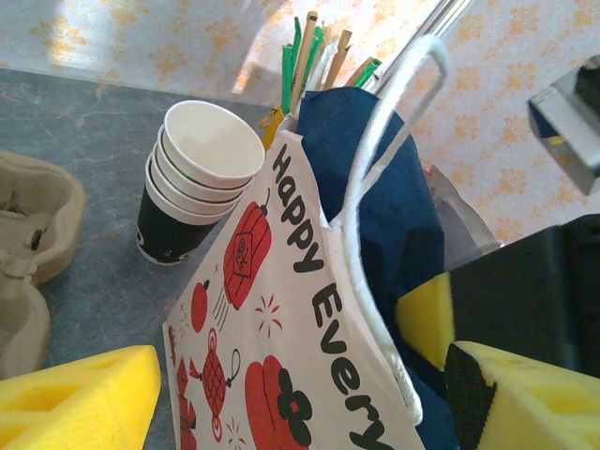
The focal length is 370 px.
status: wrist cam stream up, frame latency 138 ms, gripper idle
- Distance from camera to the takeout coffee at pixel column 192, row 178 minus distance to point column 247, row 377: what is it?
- 99 millimetres
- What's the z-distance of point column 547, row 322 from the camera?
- 108 millimetres
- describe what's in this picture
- A white bag with red and black festive prints sits on a grey surface beside a stack of paper cups and a tan pulp carrier, with a dark blue bag behind it, a floral wall in the background and yellow gripper fingertips in the foreground.
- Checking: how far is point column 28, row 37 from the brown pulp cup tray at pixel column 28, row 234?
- 295 millimetres
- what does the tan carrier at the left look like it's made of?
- moulded paper pulp
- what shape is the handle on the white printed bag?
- It's a long, narrow loop that curves over at the top.
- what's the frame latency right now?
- 138 ms
